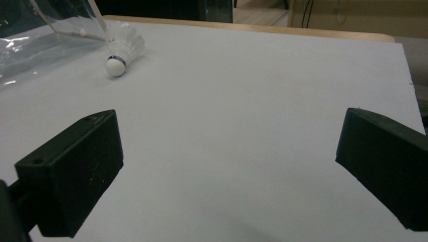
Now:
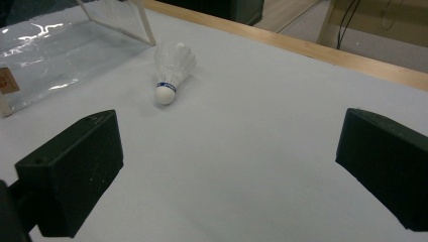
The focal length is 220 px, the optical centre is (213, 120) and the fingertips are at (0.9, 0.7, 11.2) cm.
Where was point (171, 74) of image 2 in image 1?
[119, 49]
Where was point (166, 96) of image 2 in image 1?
[116, 67]
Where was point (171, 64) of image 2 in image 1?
[117, 40]
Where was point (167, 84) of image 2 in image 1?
[115, 56]
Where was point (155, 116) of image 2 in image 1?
[107, 86]
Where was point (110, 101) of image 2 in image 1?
[68, 81]
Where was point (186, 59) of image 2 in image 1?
[132, 37]
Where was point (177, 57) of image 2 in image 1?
[122, 35]
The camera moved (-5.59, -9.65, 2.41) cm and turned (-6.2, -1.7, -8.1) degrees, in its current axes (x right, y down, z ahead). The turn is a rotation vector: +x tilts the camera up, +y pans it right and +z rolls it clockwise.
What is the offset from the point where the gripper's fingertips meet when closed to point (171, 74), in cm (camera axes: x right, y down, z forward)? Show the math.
Match in image 1: (119, 49)
Lens distortion: small
With the camera's turn undone = (119, 49) rotated by (6.2, 1.7, 8.1) degrees = (136, 10)
Shift in y = 10 - 74 = -64 px
Pixels from centre = 10 - 120 = -110 px
Depth = (focal length × move down - pixels from centre × move ahead) / shift = (220 × (-9.65) - (-110) × 2.41) / (-64) = (-2123 - (-265.1)) / (-64) = -1857.9 / (-64) = 29.0 cm
Right of the camera = (x - centre x) × depth / focal length = (171 - 213) × 29.0 / 220 = -5.5 cm
Down from the camera = (y - centre y) × depth / focal length = (74 - 120) × 29.0 / 220 = -6.1 cm
From the fingertips = (right, down, depth) - fingertips = (-5.5, -6.1, 29.0) - (0.9, 0.7, 11.2) = (-6.4, -6.8, 17.8) cm
Would the fingertips close on that exact spot? no
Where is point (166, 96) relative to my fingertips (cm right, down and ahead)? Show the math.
Match in image 1: (116, 67)
Lens distortion: small
With the camera's turn undone = (116, 67) rotated by (6.2, 1.7, 8.1) degrees = (131, 29)
Shift in y = 29 - 96 = -67 px
Pixels from centre = 29 - 120 = -91 px
Depth = (focal length × move down - pixels from centre × move ahead) / shift = (220 × (-9.65) - (-91) × 2.41) / (-67) = (-2123 - (-219.31)) / (-67) = -1903.69 / (-67) = 28.4 cm
Right of the camera = (x - centre x) × depth / focal length = (166 - 213) × 28.4 / 220 = -6.1 cm
Down from the camera = (y - centre y) × depth / focal length = (96 - 120) × 28.4 / 220 = -3.1 cm
From the fingertips = (right, down, depth) - fingertips = (-6.1, -3.1, 28.4) - (0.9, 0.7, 11.2) = (-7.0, -3.8, 17.2) cm
Would the fingertips close on that exact spot? no
